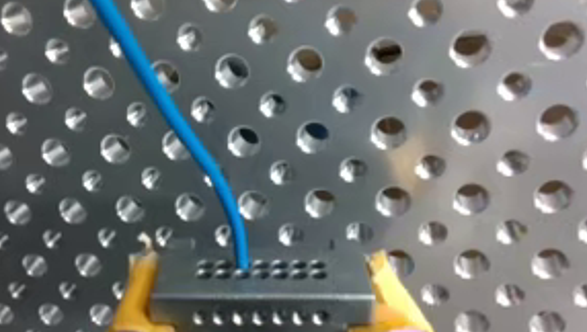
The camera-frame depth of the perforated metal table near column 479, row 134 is 16.5 cm.
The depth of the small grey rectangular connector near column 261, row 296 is 11.2 cm.
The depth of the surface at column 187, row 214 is 18.8 cm.
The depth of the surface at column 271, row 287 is 11.4 cm.
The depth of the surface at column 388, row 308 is 11.7 cm.
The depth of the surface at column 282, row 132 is 17.0 cm.
